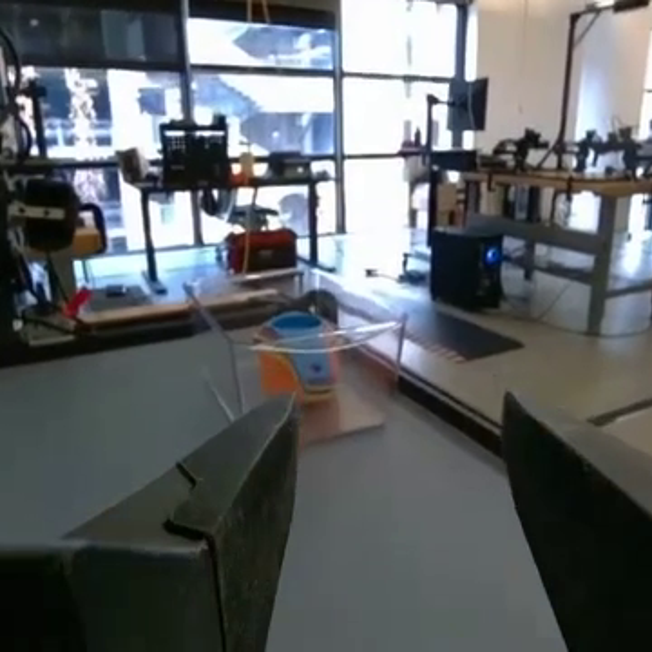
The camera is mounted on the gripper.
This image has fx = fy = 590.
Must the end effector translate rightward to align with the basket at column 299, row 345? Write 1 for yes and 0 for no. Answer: 0
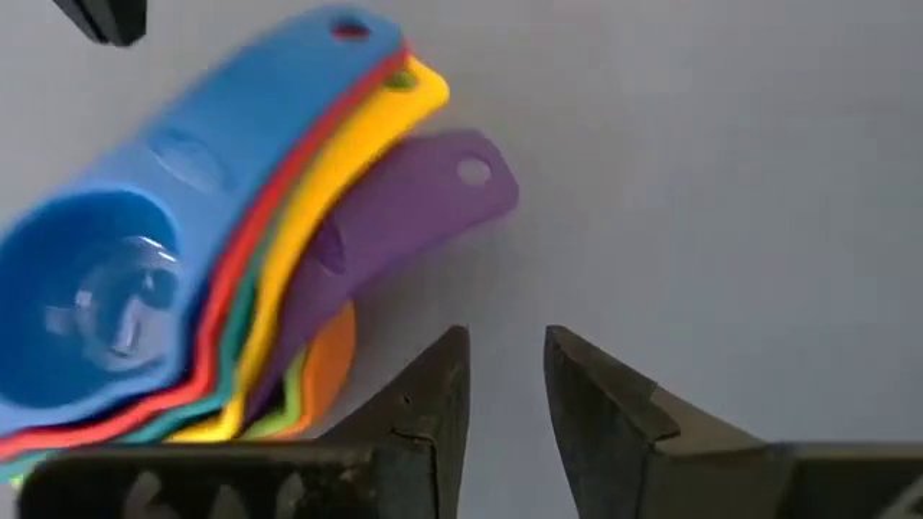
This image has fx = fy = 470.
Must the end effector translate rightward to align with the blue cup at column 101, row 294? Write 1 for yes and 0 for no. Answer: 0
